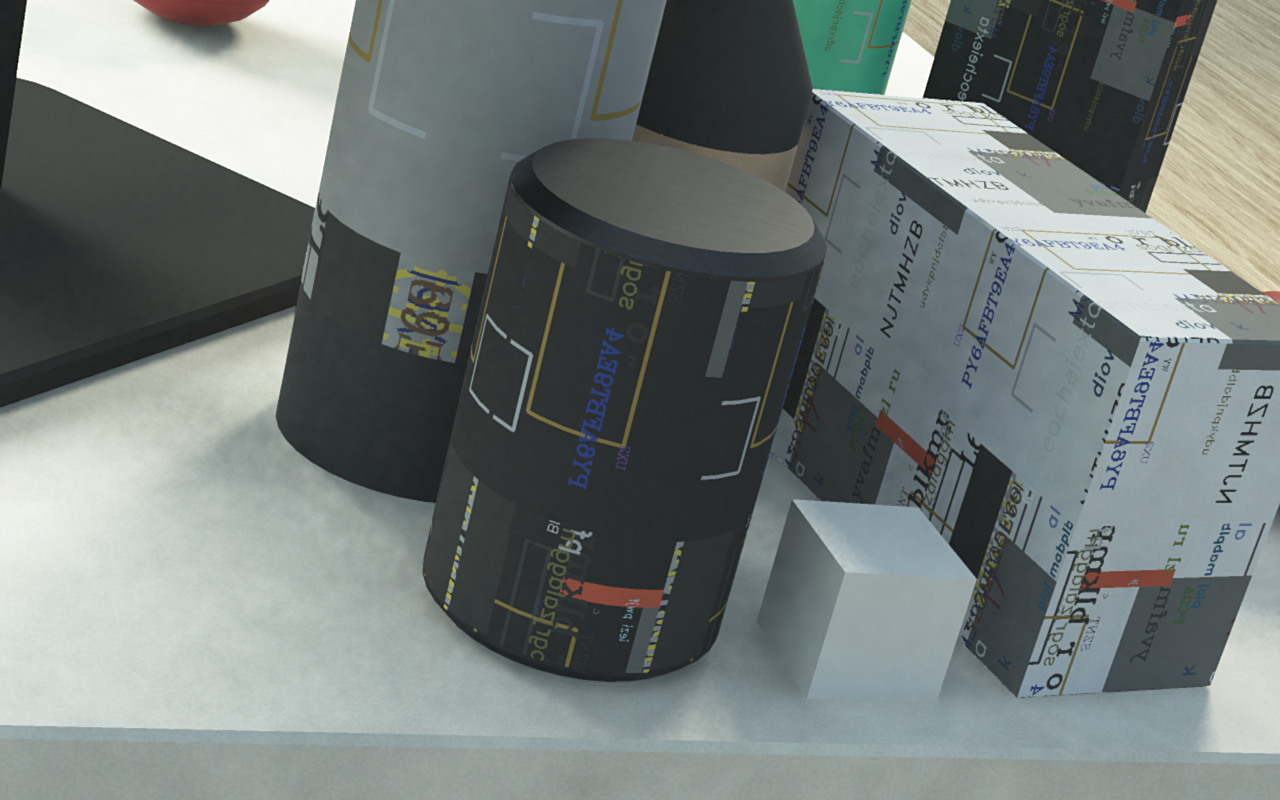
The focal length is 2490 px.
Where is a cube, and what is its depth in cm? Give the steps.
Pixel: (864, 602)
Endpoints: (837, 699), (893, 506)
Apparent span = √((893 - 837)² + (699 - 506)²) = 201 px
Actual span ≈ 5.2 cm
Depth = focal length · actual span / apparent span = 2490 · 5.2 / 201 = 64.4 cm
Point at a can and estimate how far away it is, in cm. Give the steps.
Pixel: (619, 406)
Endpoints: (553, 673), (684, 151)
Apparent span = √((684 - 553)² + (673 - 151)²) = 538 px
Actual span ≈ 12.7 cm
Depth = focal length · actual span / apparent span = 2490 · 12.7 / 538 = 58.8 cm
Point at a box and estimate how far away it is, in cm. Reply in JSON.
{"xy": [1034, 391], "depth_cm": 61.5}
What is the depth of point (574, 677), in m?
0.58
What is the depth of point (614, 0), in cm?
59.7
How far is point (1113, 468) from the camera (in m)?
0.60
